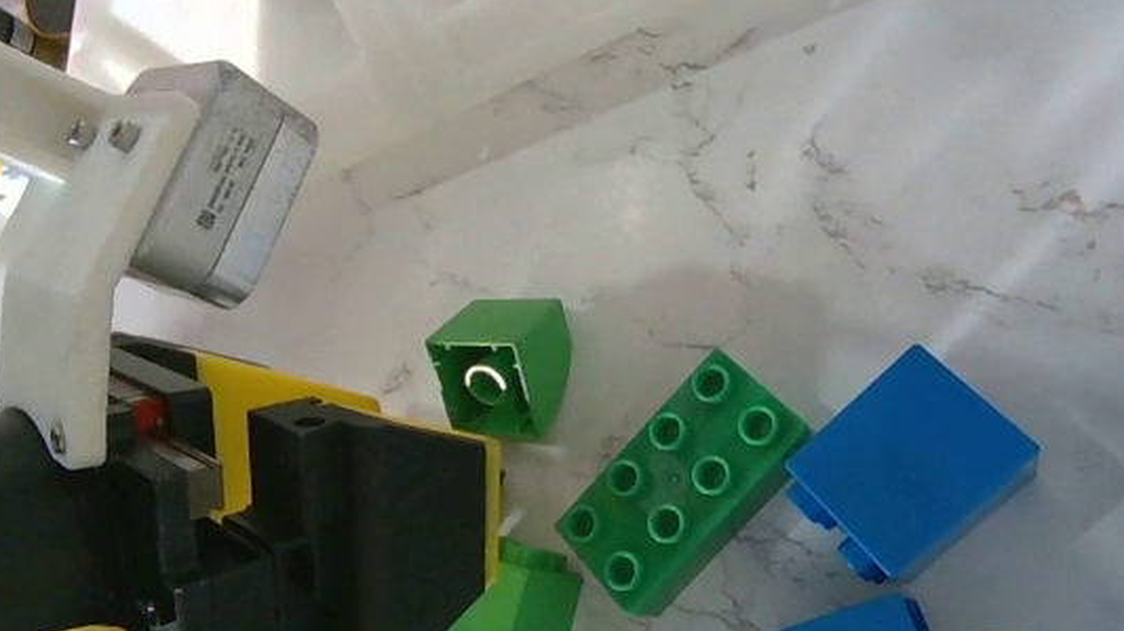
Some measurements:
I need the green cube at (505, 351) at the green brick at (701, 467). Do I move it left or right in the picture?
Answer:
Right
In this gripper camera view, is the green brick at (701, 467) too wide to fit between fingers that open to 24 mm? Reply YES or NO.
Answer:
YES
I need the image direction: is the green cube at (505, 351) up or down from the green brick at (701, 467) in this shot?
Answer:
Up
